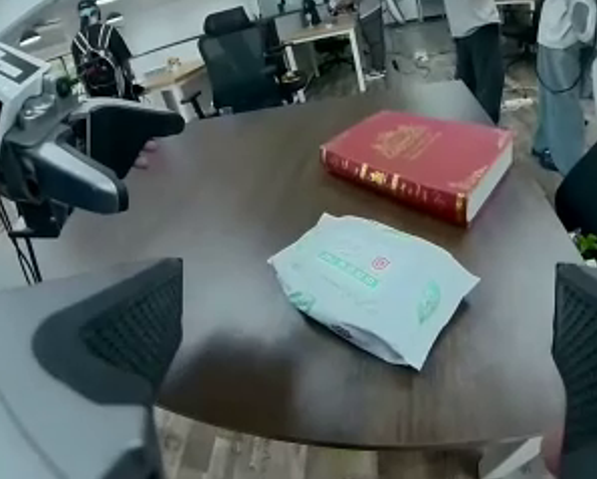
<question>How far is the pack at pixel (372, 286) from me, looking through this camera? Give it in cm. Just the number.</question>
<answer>29</answer>
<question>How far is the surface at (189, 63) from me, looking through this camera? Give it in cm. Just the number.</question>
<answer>248</answer>
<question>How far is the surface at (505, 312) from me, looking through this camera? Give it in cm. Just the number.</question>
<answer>26</answer>
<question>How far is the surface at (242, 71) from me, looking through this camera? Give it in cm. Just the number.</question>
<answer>202</answer>
